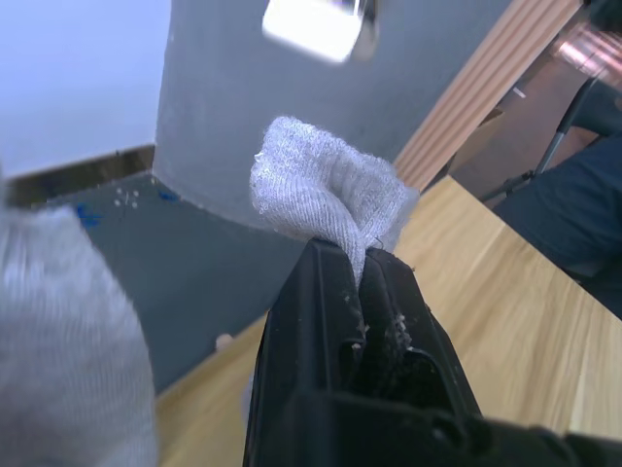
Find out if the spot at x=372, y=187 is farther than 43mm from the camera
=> Yes
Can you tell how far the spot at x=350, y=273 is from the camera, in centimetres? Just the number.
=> 7.5
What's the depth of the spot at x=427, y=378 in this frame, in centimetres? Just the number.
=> 6.2
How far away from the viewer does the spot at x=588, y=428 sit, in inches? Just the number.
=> 10.5
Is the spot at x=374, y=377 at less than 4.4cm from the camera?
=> No
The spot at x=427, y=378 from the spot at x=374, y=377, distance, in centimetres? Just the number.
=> 0.9
